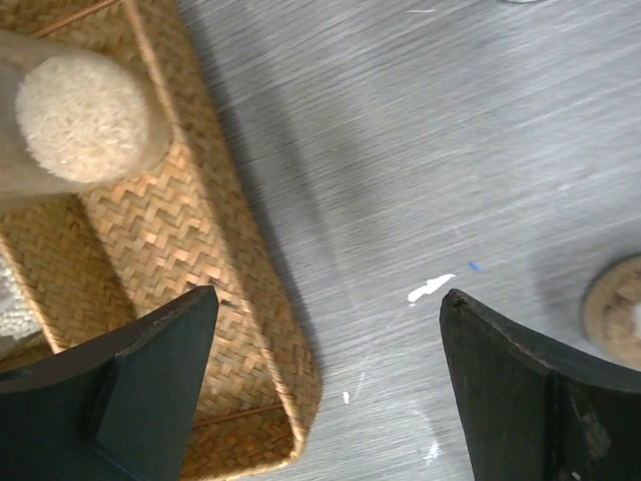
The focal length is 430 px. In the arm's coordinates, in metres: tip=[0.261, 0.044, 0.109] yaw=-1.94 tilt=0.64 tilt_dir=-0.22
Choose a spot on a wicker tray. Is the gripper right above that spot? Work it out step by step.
Wicker tray: pixel (109, 250)
Going straight down, the gripper lands at: (346, 235)
Error right in the picture ≈ -0.143 m
Error up in the picture ≈ -0.012 m
Picture right, in the arm's axes = (cos(yaw), sin(yaw)) = (cos(-1.94), sin(-1.94)) = (-0.361, -0.933)
Picture up, in the arm's axes = (-sin(yaw), cos(yaw)) = (0.933, -0.361)
Move = error right × picture right + error up × picture up = -0.143 × (-0.361, -0.933) + (-0.012) × (0.933, -0.361) = (0.040, 0.138) m
Target = tip + move = (0.261, 0.044) + (0.040, 0.138) = (0.301, 0.182) m
Length of the move = √(0.040² + 0.138²) = 0.144 m
Lined up (within 0.02 m)? 0.144 ≥ 0.02, so no
